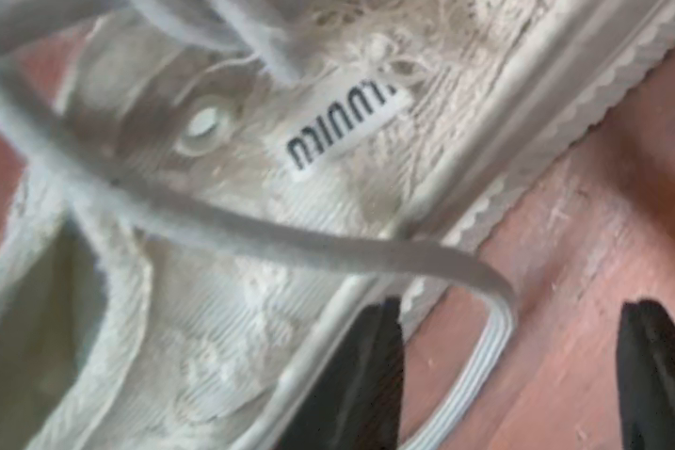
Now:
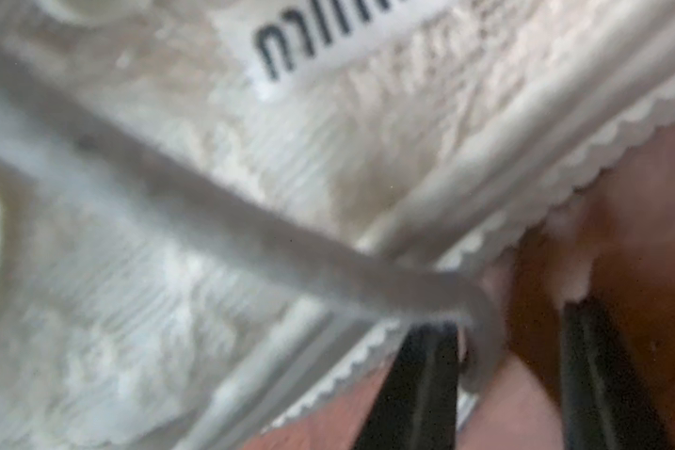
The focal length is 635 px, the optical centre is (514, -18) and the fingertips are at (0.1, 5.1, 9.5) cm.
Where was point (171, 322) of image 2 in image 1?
[252, 326]
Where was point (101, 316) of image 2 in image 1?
[206, 331]
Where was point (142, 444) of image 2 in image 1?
[237, 415]
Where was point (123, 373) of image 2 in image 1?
[224, 365]
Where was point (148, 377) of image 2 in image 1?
[240, 365]
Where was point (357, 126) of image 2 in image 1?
[352, 188]
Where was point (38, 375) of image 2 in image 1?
[170, 375]
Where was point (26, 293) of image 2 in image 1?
[163, 320]
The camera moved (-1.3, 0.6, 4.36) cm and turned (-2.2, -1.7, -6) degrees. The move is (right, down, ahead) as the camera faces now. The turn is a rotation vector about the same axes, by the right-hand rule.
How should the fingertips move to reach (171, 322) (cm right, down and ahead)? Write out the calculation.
In image 1: (252, 326)
Lens distortion: small, but non-square pixels can throw off triangulation
Depth ≈ 8.0 cm
Right of the camera ≈ -4.3 cm
Down from the camera ≈ 4.0 cm
From the fingertips = (right, down, depth) − fingertips = (-4.3, 4.0, 8.0) − (0.1, 5.1, 9.5) = (-4.4, -1.1, -1.5) cm
Between the fingers? maybe
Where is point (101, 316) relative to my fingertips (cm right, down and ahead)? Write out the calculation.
In image 1: (206, 331)
Lens distortion: small, but non-square pixels can throw off triangulation
Depth ≈ 8.0 cm
Right of the camera ≈ -5.2 cm
Down from the camera ≈ 3.9 cm
From the fingertips = (right, down, depth) − fingertips = (-5.2, 3.9, 8.0) − (0.1, 5.1, 9.5) = (-5.3, -1.2, -1.5) cm
Between the fingers? no
